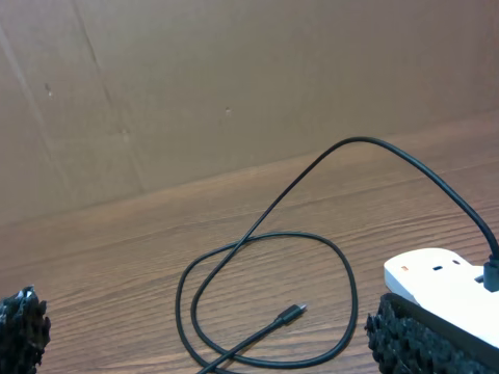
[request] What distance is the black plug seen at (498, 266) from the camera at?
[reply] 207 mm
[request] Work out how far left or right the black plug seen at (498, 266) is from the claw.
[reply] right by 175 mm
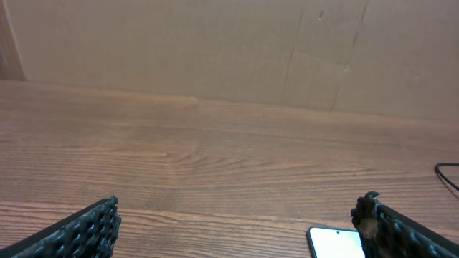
[request] What distance is the phone from the camera at?
[reply] 275 mm
[request] Work out how far left or right the phone is from the claw.
[reply] right by 124 mm
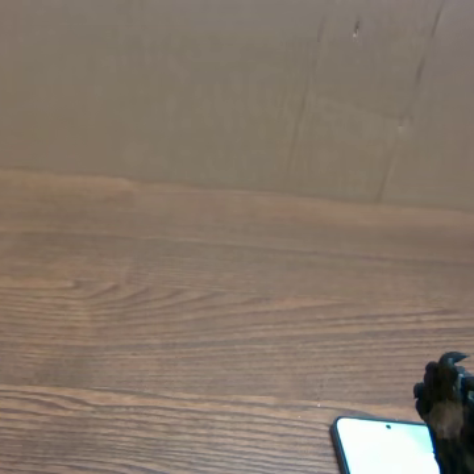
[request] What distance is the phone from the camera at?
[reply] 274 mm
[request] Work out how far left or right the phone is from the claw.
[reply] right by 124 mm
